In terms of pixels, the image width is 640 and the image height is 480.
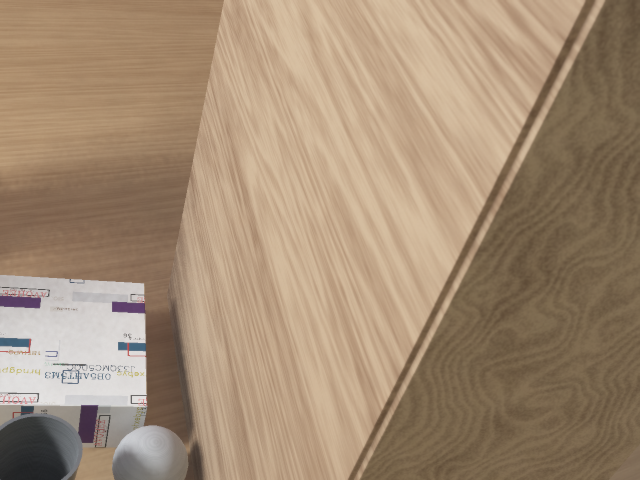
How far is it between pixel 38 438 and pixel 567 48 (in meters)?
0.55

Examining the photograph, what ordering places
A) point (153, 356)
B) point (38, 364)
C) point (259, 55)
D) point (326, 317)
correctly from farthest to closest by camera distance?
point (153, 356)
point (38, 364)
point (259, 55)
point (326, 317)

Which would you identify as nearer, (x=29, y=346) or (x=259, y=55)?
(x=259, y=55)

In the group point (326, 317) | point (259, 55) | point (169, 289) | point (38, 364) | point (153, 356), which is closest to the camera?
point (326, 317)

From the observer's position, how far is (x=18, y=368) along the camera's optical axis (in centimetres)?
71.1

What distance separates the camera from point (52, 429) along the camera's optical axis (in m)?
0.64

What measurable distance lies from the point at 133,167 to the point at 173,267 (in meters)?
0.26

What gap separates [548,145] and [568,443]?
0.22 metres

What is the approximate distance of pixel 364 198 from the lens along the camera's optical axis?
1.289 feet

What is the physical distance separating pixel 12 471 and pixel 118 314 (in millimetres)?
186

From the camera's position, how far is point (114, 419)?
721mm

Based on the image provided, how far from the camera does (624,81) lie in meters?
0.26

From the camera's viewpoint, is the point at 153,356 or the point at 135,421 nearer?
the point at 135,421

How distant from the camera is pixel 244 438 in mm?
586

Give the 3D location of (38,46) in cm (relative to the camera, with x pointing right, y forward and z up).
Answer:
(-44.6, 125.4, 30.7)

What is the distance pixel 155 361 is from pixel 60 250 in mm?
195

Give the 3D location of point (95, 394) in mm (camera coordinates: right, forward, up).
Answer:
(-202, 712, -139)

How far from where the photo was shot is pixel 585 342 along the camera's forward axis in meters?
0.36

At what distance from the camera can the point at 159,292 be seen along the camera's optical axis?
3.009ft

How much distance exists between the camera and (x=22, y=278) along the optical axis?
0.79 m

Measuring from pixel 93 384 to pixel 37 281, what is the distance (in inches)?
5.56

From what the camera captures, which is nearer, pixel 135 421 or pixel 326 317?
pixel 326 317

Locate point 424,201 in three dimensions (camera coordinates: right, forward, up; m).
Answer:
(0.044, 0.334, 0.016)
